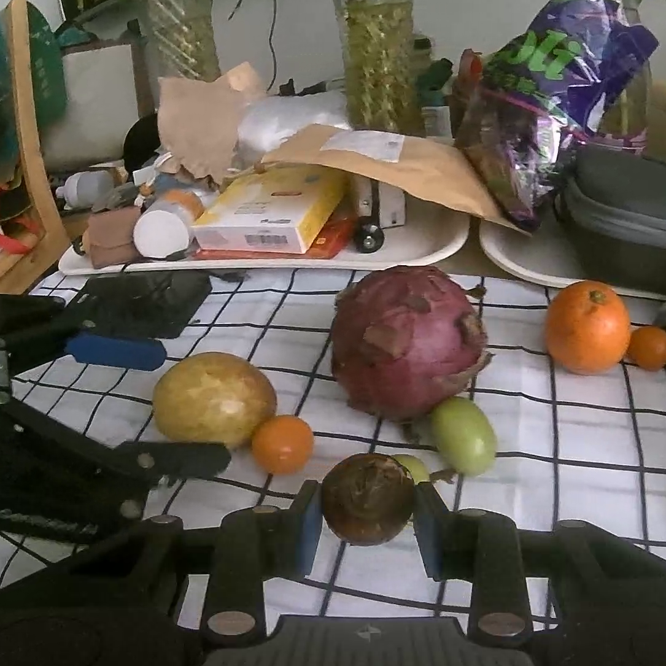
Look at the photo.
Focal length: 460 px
camera-to-round brown fruit at (x=366, y=496) distance: 14 centimetres.
the large purple fruit at (x=407, y=347) grip opening: 8 centimetres.
the large purple fruit at (x=407, y=347) vs the tiny orange fruit at (x=650, y=347) closest: The large purple fruit.
